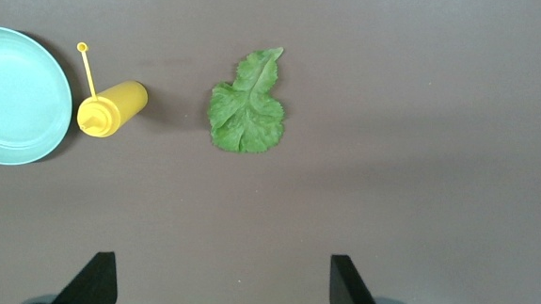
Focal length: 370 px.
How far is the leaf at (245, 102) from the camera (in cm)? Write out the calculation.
Real size: about 14.0 cm
Edges: (245, 59), (246, 151)
Apparent size = sqrt((246 - 245)^2 + (151 - 59)^2) = 92 px
Depth = focal length * real size / apparent size = 370 * 14.0 / 92 = 56.3 cm
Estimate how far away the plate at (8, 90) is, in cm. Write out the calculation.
Real size: about 19.5 cm
Edges: (9, 29), (9, 164)
Apparent size = 164 - 29 = 135 px
Depth = focal length * real size / apparent size = 370 * 19.5 / 135 = 53.4 cm
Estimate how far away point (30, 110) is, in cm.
53.4
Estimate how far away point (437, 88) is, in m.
0.553
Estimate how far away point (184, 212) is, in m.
0.592
